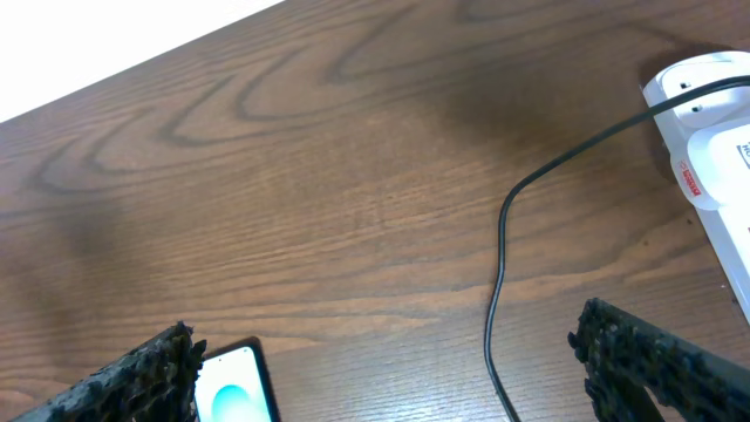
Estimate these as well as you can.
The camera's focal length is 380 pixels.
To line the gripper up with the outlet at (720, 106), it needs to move 233 millimetres right.
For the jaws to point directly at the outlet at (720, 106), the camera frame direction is up.
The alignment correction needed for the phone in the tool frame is 121 millimetres left and 222 millimetres down.
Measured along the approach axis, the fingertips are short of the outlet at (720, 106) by 190 millimetres.
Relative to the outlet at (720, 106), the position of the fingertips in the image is lower.
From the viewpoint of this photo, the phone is 336 millimetres away.
